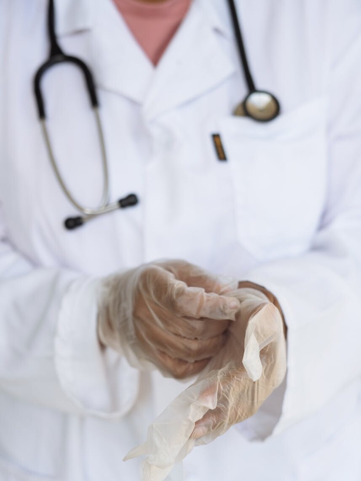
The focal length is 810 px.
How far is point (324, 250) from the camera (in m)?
0.878
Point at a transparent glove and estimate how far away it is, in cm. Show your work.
Location: (166, 316)
Opposite edges: (98, 314), (234, 318)
Span in the image = sqrt((234 - 98)^2 + (318 - 314)^2) = 136 px
Physical span: about 12.3 cm
Depth = focal length * physical span / span in the image = 810 * 12.3 / 136 = 73.3 cm
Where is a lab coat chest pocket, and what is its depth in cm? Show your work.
Location: (276, 179)
Opposite edges: (271, 258), (282, 114)
Span in the image = sqrt((282 - 271)^2 + (258 - 114)^2) = 144 px
Physical span: about 15.9 cm
Depth = focal length * physical span / span in the image = 810 * 15.9 / 144 = 89.4 cm
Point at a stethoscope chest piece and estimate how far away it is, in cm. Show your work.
Location: (258, 106)
Opposite edges: (234, 109), (279, 105)
Span in the image = sqrt((279 - 234)^2 + (109 - 105)^2) = 45 px
Physical span: about 5.0 cm
Depth = focal length * physical span / span in the image = 810 * 5.0 / 45 = 90.0 cm
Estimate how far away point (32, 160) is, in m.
0.901
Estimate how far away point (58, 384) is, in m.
0.824
